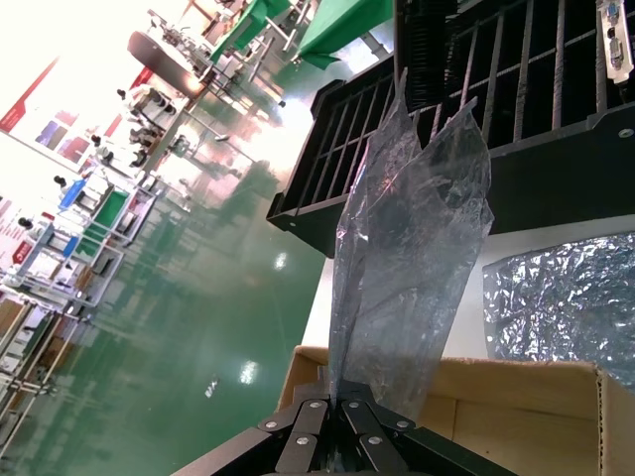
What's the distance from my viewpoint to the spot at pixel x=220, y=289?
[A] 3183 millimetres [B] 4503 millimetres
[A]
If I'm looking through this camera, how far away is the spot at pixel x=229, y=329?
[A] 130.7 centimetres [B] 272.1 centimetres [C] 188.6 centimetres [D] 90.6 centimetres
[B]
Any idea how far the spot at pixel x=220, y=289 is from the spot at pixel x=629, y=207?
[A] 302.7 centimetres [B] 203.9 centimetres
[A]
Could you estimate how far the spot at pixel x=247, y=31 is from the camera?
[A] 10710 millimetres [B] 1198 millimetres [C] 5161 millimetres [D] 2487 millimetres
[C]
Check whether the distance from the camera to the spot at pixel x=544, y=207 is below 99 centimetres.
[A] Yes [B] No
[A]
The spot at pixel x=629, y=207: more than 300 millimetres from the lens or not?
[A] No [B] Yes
[B]
